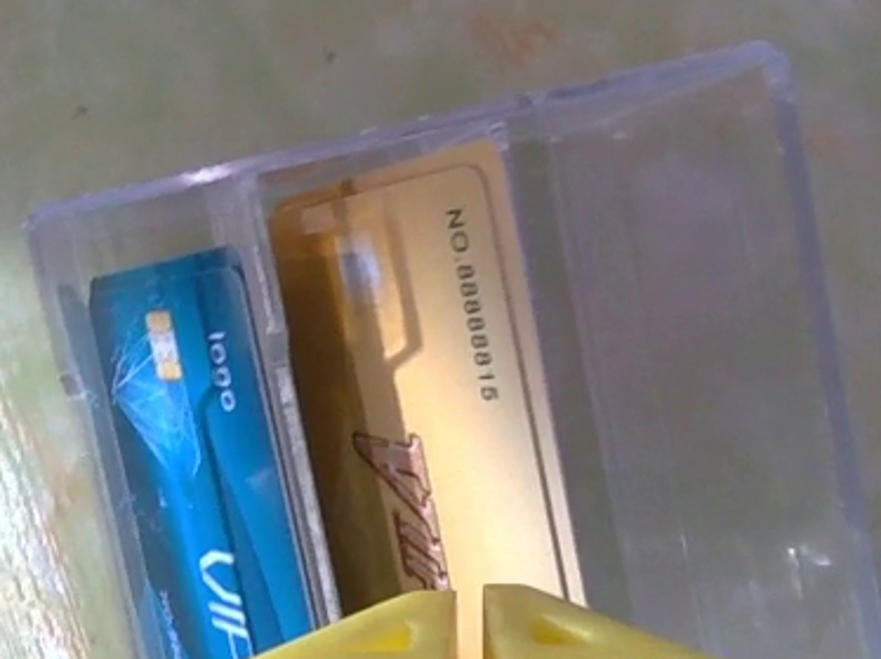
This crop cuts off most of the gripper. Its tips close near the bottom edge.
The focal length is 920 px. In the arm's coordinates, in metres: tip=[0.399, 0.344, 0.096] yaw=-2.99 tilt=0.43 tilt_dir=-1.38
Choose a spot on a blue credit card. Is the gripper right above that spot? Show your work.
Blue credit card: pixel (173, 328)
Spot straight below the gripper: (473, 545)
Error right in the image ≈ -0.046 m
Error up in the image ≈ 0.028 m
Image right, in the arm's axes = (cos(yaw), sin(yaw)) = (cos(-2.99), sin(-2.99)) = (-0.989, -0.151)
Image up, in the arm's axes = (-sin(yaw), cos(yaw)) = (0.151, -0.989)
Move = error right * image right + error up * image up = -0.046 * (-0.989, -0.151) + 0.028 * (0.151, -0.989) = (0.050, -0.021) m
Goal = tip + move = (0.399, 0.344) + (0.050, -0.021) = (0.449, 0.323) m
Length of the move = sqrt(0.050^2 + (-0.021)^2) = 0.054 m
Lined up (within 0.02 m)? 0.054 >= 0.02, so no
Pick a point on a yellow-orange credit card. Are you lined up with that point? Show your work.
Yellow-orange credit card: pixel (403, 269)
Spot straight below the gripper: (473, 545)
Error right in the image ≈ -0.009 m
Error up in the image ≈ 0.037 m
Image right, in the arm's axes = (cos(yaw), sin(yaw)) = (cos(-2.99), sin(-2.99)) = (-0.989, -0.151)
Image up, in the arm's axes = (-sin(yaw), cos(yaw)) = (0.151, -0.989)
Move = error right * image right + error up * image up = -0.009 * (-0.989, -0.151) + 0.037 * (0.151, -0.989) = (0.014, -0.035) m
Goal = tip + move = (0.399, 0.344) + (0.014, -0.035) = (0.413, 0.309) m
Length of the move = sqrt(0.014^2 + (-0.035)^2) = 0.038 m
Lined up (within 0.02 m)? 0.038 >= 0.02, so no
